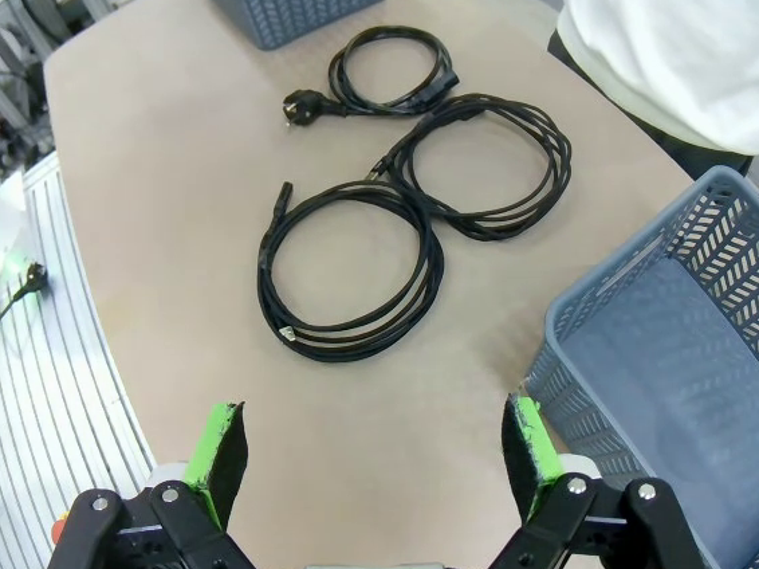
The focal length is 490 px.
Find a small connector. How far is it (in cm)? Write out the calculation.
Location: (305, 106)
Endpoints: (283, 108), (345, 108)
Apparent span = 345 − 283 = 62 px
Actual span ≈ 6.7 cm
Depth = focal length × actual span ÷ apparent span = 490 × 6.7 ÷ 62 = 53.0 cm
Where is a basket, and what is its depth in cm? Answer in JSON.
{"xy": [668, 372], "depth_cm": 35.9}
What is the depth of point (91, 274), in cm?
46.3
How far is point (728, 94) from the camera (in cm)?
38.7
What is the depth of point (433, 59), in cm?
54.5
